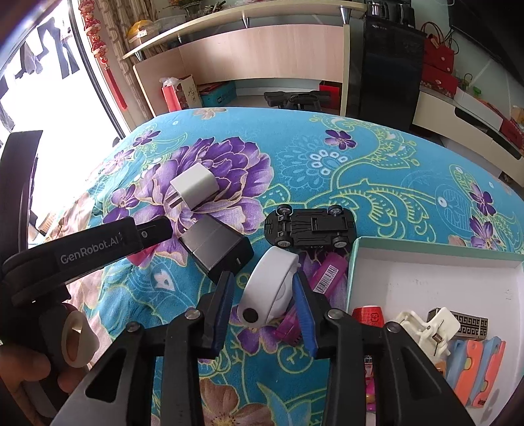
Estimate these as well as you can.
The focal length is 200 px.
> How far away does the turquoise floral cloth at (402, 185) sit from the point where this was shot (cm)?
Around 18.6 centimeters.
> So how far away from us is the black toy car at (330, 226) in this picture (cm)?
Around 15.0 centimeters.
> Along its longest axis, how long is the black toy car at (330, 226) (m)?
Around 0.075 meters.
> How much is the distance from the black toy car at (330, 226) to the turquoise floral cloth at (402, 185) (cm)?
Around 12.4 centimeters.
